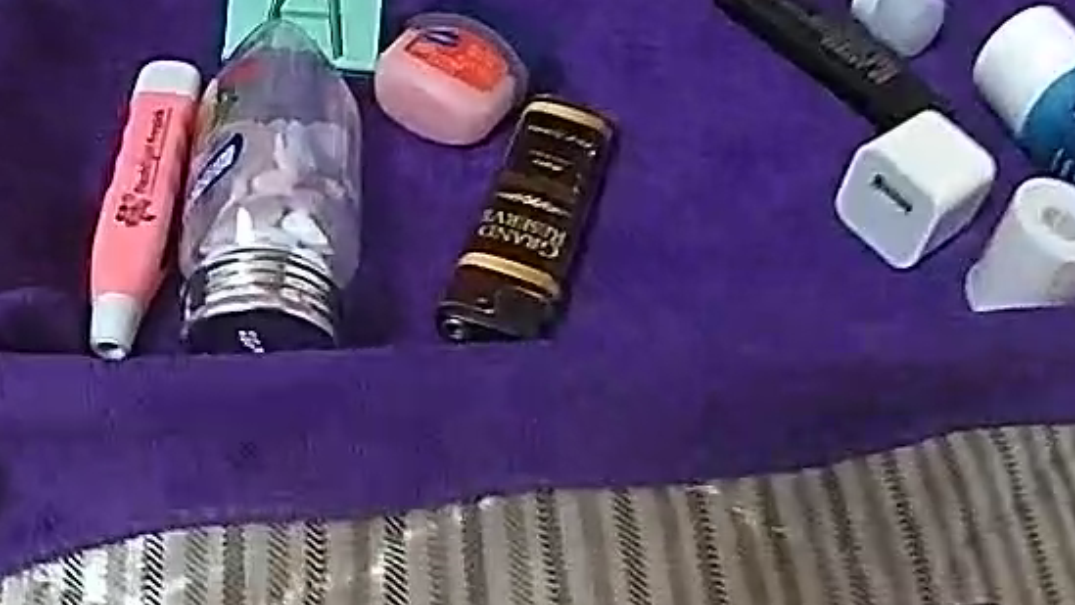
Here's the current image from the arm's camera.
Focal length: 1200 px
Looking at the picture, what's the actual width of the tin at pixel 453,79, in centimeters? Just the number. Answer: 3.4
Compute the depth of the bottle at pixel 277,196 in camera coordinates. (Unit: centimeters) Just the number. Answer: 24.4
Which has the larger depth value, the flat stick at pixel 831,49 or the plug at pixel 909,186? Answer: flat stick
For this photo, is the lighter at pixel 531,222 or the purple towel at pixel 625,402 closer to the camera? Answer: purple towel
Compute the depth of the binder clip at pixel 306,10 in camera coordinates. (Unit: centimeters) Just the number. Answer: 31.2
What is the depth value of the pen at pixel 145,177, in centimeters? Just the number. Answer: 27.2
